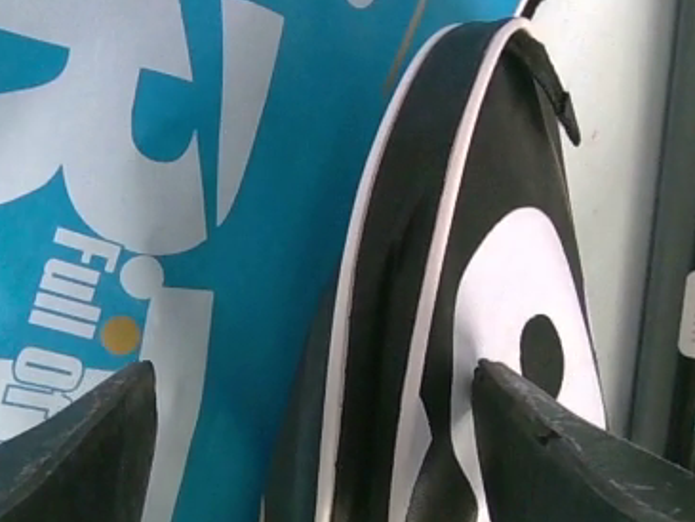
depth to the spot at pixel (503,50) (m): 0.175
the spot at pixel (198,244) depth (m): 0.233
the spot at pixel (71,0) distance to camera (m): 0.199
